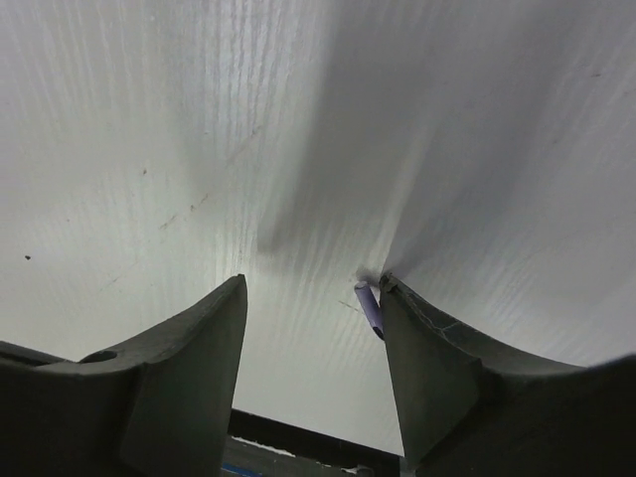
depth margin the point at (321, 335) over the point at (156, 444):
11.2 centimeters
depth of the point at (17, 120):
13.4 centimeters
range to the point at (591, 402):
4.0 centimeters
